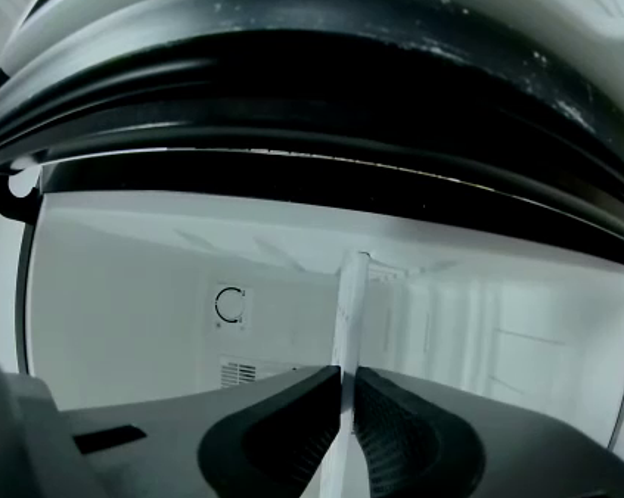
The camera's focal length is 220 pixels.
Quick one: the spot at column 251, row 276 or the spot at column 222, row 413, which is farther out from the camera?
spot at column 251, row 276

Quick one: the spot at column 376, row 456 or the spot at column 239, row 295, which is farther out from the camera?
spot at column 239, row 295

How far into the scene is the spot at column 255, row 330, counting from the camera? (in mm)
288

